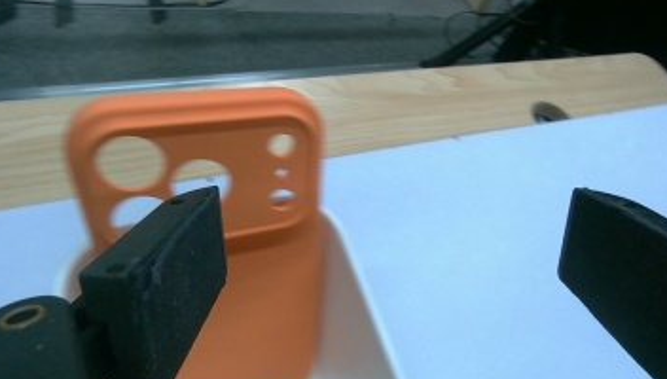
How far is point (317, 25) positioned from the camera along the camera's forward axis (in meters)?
1.511

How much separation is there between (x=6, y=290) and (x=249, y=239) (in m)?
0.154

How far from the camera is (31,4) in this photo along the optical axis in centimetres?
126.8

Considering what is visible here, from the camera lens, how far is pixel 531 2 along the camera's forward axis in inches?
53.03

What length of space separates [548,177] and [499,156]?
0.153 feet

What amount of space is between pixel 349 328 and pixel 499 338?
0.132 m

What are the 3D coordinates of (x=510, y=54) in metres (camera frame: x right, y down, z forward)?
(0.652, -0.498, 1.497)

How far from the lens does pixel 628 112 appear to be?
0.427 meters

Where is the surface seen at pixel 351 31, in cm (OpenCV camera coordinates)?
(6.8, -58.4, 153.7)

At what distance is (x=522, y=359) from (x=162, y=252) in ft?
0.829

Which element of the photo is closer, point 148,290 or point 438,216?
point 148,290

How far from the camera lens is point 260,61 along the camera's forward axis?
134.3 cm

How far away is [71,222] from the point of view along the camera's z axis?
242 mm

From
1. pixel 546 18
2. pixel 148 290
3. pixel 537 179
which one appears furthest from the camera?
pixel 546 18

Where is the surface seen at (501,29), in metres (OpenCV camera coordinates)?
(0.582, -0.555, 1.416)

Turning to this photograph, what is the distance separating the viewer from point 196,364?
17.7 cm

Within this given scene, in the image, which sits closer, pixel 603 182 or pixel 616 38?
pixel 603 182

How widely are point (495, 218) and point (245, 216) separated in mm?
224

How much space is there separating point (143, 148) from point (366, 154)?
0.533ft

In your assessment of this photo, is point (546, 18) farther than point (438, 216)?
Yes

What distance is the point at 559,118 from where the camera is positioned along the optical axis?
1.407ft

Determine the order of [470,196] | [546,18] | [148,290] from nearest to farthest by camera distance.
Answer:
1. [148,290]
2. [470,196]
3. [546,18]

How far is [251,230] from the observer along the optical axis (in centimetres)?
15.1
